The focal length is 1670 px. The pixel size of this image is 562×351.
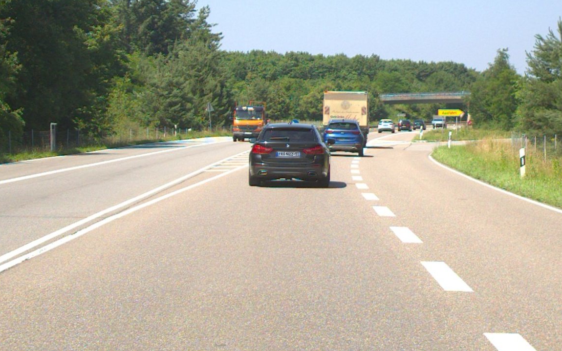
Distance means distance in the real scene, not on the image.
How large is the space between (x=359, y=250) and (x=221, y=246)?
1.64m

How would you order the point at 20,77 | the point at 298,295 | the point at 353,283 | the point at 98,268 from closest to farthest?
1. the point at 298,295
2. the point at 353,283
3. the point at 98,268
4. the point at 20,77

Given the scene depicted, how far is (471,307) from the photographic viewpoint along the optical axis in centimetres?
1364

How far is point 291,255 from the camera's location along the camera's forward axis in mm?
18397

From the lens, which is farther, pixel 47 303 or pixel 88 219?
pixel 88 219

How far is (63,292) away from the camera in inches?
567

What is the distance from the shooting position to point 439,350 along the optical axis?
1099cm

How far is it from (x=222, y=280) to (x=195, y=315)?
2747mm

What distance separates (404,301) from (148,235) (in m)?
7.91

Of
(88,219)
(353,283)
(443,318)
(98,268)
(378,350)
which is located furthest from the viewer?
(88,219)

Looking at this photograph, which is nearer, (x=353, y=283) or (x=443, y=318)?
(x=443, y=318)

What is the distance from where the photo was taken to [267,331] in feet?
38.9

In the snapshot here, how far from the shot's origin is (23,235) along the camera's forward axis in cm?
2112

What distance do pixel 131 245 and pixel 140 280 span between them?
417cm

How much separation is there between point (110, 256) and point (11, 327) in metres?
6.10

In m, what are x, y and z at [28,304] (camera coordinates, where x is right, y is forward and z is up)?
(-2.01, 13.38, -1.02)

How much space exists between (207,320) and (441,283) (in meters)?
3.66

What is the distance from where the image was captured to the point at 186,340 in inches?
452

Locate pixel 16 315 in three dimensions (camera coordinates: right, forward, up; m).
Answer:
(-2.00, 12.69, -1.05)

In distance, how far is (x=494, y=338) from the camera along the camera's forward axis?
11.7 m

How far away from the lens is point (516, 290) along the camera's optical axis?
591 inches

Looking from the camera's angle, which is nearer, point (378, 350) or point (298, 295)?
point (378, 350)

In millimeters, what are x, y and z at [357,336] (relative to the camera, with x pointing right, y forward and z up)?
(540, 11760, -1118)
